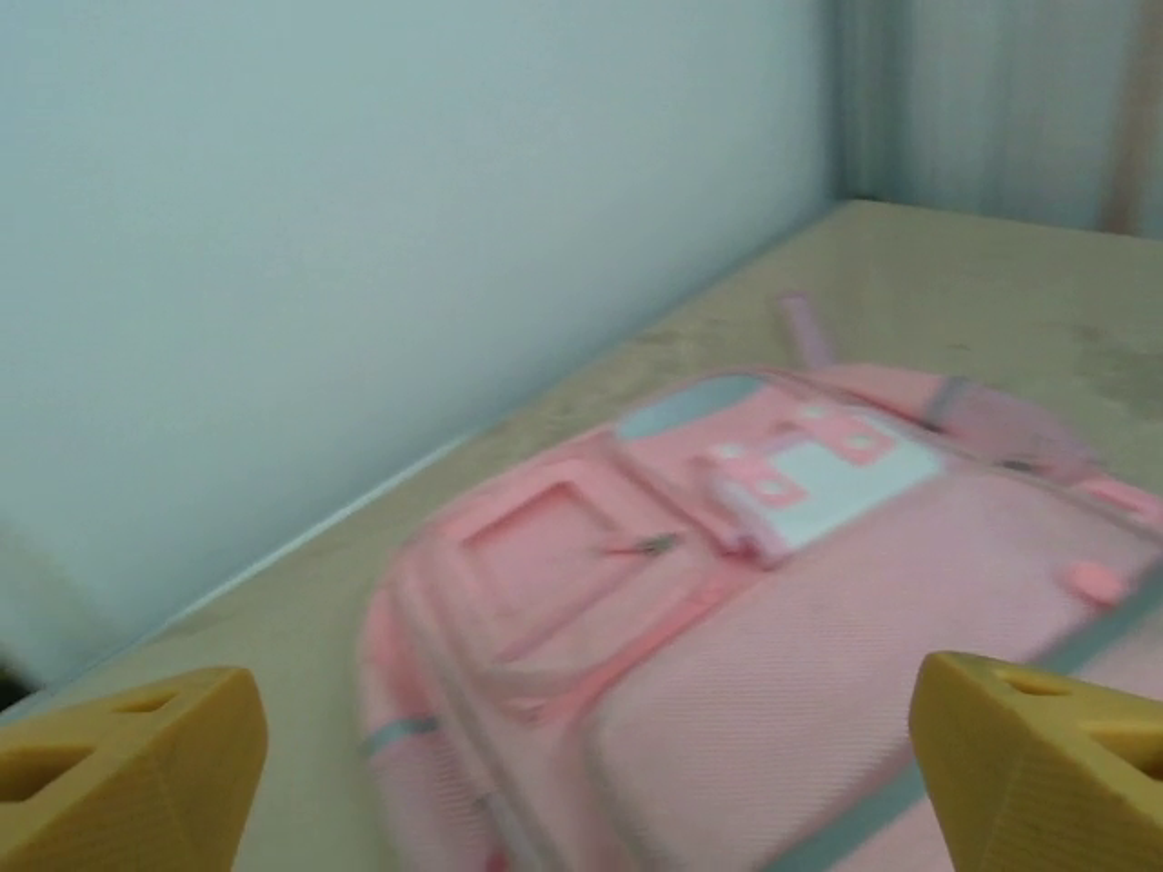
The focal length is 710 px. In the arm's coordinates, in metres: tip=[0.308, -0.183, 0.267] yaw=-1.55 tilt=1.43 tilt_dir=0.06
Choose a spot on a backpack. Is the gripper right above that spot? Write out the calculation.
Backpack: pixel (764, 582)
Going straight down, the gripper lands: below the picture
Error right in the picture ≈ 0.041 m
Error up in the picture ≈ 0.148 m
Picture right, in the arm's axes = (cos(yaw), sin(yaw)) = (cos(-1.55), sin(-1.55)) = (0.021, -1.000)
Picture up, in the arm's axes = (-sin(yaw), cos(yaw)) = (1.000, 0.021)
Move = error right · picture right + error up · picture up = 0.041 · (0.021, -1.000) + 0.148 · (1.000, 0.021) = (0.149, -0.038) m
New position = tip + move = (0.308, -0.183) + (0.149, -0.038) = (0.457, -0.221) m
Length of the move = √(0.149² + (-0.038)²) = 0.154 m
Lined up (within 0.02 m)? 0.154 ≥ 0.02, so no
